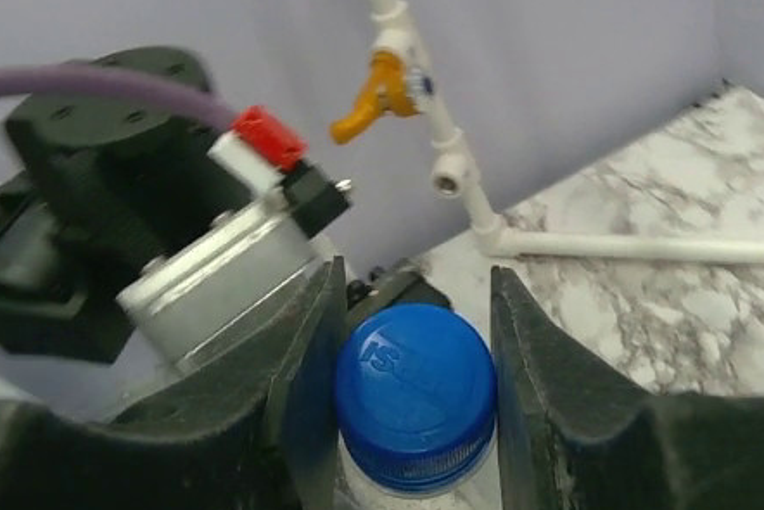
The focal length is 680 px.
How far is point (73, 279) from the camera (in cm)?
26.3
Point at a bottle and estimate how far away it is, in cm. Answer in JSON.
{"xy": [419, 490], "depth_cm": 12.0}
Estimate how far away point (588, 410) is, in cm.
7.6
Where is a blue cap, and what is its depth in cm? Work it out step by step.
Position in the image: (415, 369)
Edges: (415, 305), (415, 491)
Size in the image = 491 - 305 = 186 px
Actual size: about 3.3 cm
Distance = focal length * actual size / size in the image = 680 * 3.3 / 186 = 12.1 cm
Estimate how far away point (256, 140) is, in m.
0.171
